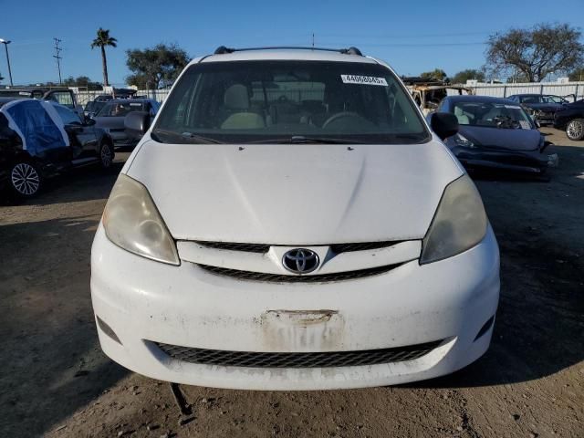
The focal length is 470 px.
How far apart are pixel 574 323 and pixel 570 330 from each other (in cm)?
13

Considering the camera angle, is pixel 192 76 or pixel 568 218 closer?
pixel 192 76

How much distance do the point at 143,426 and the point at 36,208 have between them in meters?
5.57

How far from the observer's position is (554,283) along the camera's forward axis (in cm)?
383

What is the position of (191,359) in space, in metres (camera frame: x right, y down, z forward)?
(-0.42, 0.59, 1.99)

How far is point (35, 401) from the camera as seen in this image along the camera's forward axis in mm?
2363

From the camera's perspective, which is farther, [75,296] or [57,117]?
[57,117]

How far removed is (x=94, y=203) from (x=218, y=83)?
432cm

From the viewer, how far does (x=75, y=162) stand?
28.6 feet

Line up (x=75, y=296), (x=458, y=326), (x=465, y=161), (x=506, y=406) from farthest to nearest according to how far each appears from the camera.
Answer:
1. (x=465, y=161)
2. (x=75, y=296)
3. (x=506, y=406)
4. (x=458, y=326)

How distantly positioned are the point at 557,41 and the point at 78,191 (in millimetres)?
51484

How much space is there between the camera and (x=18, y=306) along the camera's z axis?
3449 millimetres

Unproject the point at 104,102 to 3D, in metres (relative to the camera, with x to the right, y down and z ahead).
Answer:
(-6.32, -3.92, 15.91)

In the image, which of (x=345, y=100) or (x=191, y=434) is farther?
(x=345, y=100)

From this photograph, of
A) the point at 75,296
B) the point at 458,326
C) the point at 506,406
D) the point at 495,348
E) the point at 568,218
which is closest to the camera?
the point at 458,326

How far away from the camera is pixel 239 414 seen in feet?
7.45

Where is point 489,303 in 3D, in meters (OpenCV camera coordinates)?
(0.85, 0.36, 2.04)

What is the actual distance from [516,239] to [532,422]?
125 inches

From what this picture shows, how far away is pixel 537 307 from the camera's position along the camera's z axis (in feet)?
11.1

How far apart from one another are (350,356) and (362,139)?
4.39 ft

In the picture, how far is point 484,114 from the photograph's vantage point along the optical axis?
9164 mm

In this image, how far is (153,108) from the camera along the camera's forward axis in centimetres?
1473

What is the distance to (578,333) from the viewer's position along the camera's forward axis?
3023 millimetres
